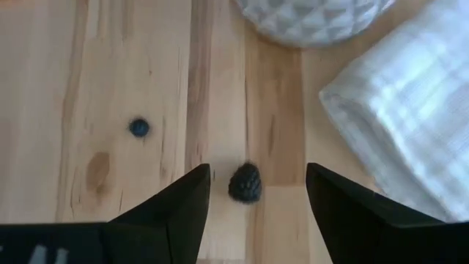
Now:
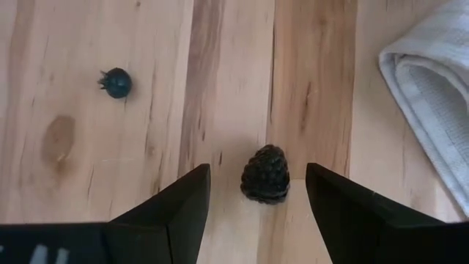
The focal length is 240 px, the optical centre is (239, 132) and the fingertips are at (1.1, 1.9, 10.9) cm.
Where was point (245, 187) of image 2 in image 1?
[232, 193]
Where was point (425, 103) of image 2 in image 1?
[353, 124]
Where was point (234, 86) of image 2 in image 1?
[220, 122]
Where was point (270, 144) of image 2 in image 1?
[248, 162]
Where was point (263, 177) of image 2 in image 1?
[243, 185]
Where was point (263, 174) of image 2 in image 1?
[243, 183]
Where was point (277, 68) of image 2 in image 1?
[249, 107]
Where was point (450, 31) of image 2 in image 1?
[355, 79]
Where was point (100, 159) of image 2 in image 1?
[128, 181]
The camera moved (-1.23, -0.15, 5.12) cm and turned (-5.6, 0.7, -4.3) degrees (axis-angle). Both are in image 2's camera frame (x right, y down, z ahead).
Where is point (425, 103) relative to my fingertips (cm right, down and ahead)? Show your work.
Same point in image 1: (353, 124)
Lens distortion: small
Corrected for the turn = (353, 124) rotated by (5.6, -0.7, 4.3) degrees = (351, 109)
Disparity in x = 351 - 425 = -74 px
Pixels from centre = 351 - 239 = 112 px
Depth = (focal length × move right - pixels from centre × move ahead) / disparity = (240 × (-1.23) - 112 × 5.12) / (-74) = (-295.2 - 573.44) / (-74) = -868.64 / (-74) = 11.7 cm
Right of the camera = (x - centre x) × depth / focal length = (425 - 239) × 11.7 / 240 = 9.1 cm
Down from the camera = (y - centre y) × depth / focal length = (103 - 132) × 11.7 / 240 = -1.4 cm
From the fingertips = (right, down, depth) - fingertips = (9.1, -1.4, 11.7) - (1.1, 1.9, 10.9) = (8.0, -3.3, 0.8) cm
Is that point where the fingertips would close? no
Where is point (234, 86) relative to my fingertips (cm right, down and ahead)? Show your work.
Same point in image 1: (220, 122)
Lens distortion: small
Corrected for the turn = (220, 122) rotated by (5.6, -0.7, 4.3) degrees = (219, 97)
Disparity in x = 219 - 234 = -15 px
Pixels from centre = 219 - 239 = -20 px
Depth = (focal length × move right - pixels from centre × move ahead) / disparity = (240 × (-1.23) - (-20) × 5.12) / (-15) = (-295.2 - (-102.4)) / (-15) = -192.8 / (-15) = 12.9 cm
Right of the camera = (x - centre x) × depth / focal length = (234 - 239) × 12.9 / 240 = -0.3 cm
Down from the camera = (y - centre y) × depth / focal length = (86 - 132) × 12.9 / 240 = -2.5 cm
From the fingertips = (right, down, depth) - fingertips = (-0.3, -2.5, 12.9) - (1.1, 1.9, 10.9) = (-1.4, -4.4, 2.0) cm
Is that point where the fingertips would close? no
